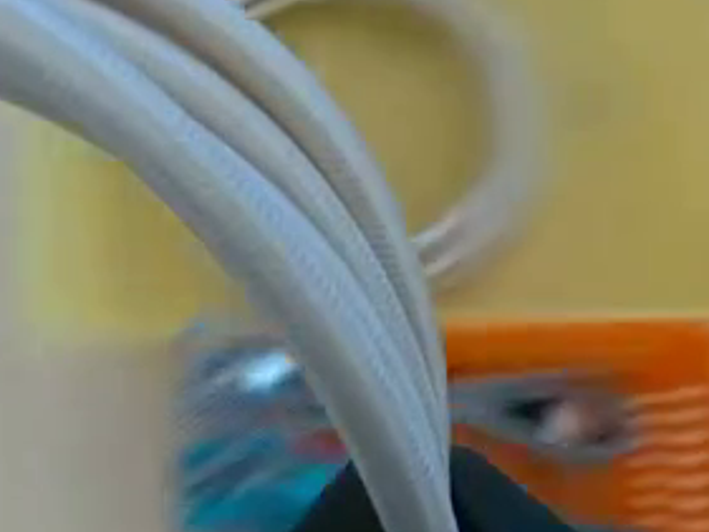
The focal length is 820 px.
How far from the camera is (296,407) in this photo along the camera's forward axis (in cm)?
22.9

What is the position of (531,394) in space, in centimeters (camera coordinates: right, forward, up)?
(5.7, 26.4, -4.2)

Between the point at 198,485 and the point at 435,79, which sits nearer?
the point at 198,485

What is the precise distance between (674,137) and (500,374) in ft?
0.428

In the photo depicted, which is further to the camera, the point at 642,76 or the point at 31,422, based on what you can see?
the point at 642,76

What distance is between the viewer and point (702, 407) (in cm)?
27.5

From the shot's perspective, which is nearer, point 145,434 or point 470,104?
point 145,434

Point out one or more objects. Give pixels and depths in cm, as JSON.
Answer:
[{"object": "yellow tray", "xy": [626, 157], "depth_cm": 32.4}, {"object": "white coil", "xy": [387, 472], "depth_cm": 7.6}, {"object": "orange basket", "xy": [626, 447], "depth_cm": 27.5}]

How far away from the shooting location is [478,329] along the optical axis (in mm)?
246

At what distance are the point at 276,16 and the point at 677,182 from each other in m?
0.169

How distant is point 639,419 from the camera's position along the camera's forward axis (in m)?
0.273

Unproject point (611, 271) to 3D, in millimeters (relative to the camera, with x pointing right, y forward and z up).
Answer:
(97, 313, -2)

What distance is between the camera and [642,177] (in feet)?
1.058

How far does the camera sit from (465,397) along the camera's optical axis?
0.258m

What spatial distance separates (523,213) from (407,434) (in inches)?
9.83

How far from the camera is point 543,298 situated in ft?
1.015

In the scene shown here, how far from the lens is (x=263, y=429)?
22.7cm

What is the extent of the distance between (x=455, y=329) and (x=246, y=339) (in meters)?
0.063
